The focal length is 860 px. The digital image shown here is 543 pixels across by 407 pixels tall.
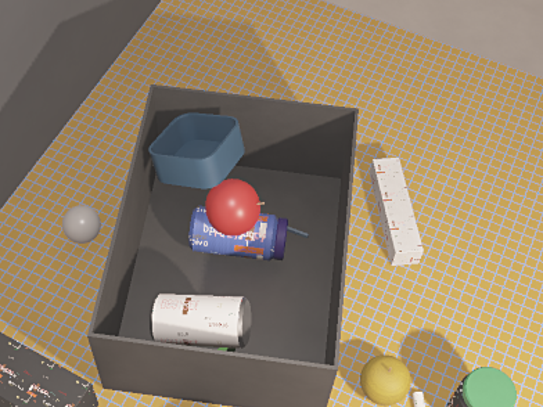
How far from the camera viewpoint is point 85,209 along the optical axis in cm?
125.5

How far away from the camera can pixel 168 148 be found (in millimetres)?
1244

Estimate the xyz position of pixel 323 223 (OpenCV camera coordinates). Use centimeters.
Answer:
(7.9, 3.1, 132.3)

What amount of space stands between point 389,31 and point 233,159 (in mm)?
502

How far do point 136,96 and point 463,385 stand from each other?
2.352 ft

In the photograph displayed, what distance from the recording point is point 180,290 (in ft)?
4.09

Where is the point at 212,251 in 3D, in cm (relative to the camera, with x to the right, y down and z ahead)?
(-8.6, 6.9, 125.0)

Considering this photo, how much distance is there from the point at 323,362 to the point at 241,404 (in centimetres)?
13.2

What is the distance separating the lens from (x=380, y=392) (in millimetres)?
1128

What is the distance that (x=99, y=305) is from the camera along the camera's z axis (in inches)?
41.11

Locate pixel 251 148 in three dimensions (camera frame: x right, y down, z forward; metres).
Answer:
(-0.031, -0.084, 1.334)

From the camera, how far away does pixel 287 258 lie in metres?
1.29

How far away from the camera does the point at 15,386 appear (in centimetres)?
107.6

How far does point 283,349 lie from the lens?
3.953ft

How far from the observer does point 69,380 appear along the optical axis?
42.72 inches
